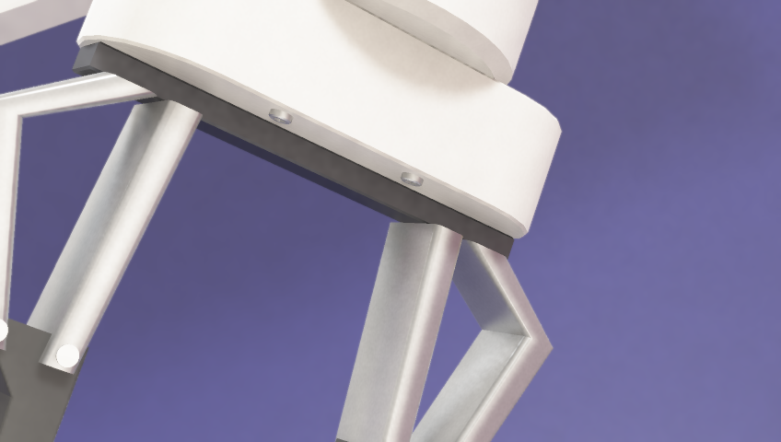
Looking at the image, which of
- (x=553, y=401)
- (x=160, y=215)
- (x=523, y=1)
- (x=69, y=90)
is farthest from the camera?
(x=160, y=215)

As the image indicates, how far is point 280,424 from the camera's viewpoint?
55.95 inches

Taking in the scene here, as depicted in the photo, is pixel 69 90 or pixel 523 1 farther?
pixel 523 1

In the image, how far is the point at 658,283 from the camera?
1.493 meters

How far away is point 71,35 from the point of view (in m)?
1.642

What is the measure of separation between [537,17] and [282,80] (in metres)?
1.392

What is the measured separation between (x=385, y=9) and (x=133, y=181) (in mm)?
62

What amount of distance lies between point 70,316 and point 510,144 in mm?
103

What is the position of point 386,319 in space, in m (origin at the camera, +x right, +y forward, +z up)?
(-0.001, 0.328, -0.023)

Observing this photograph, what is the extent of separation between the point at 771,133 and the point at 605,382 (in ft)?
1.170

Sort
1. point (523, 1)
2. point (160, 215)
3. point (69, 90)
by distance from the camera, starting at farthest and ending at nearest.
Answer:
point (160, 215) > point (523, 1) > point (69, 90)

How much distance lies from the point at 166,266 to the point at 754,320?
2.016 feet

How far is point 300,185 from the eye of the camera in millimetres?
1549

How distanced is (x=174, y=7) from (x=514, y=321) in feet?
0.365

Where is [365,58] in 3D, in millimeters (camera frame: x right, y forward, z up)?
(-5, 297, 34)

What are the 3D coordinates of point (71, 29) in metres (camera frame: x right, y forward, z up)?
(-0.368, 1.646, 0.220)

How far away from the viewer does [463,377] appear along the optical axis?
1.124 ft

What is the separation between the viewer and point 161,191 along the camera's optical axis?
0.288 metres

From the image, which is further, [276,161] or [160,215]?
[160,215]

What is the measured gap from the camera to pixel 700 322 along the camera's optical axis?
1.472 meters

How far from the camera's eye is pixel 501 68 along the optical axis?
1.020 ft

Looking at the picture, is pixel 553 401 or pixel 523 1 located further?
pixel 553 401

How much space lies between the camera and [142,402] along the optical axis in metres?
1.432
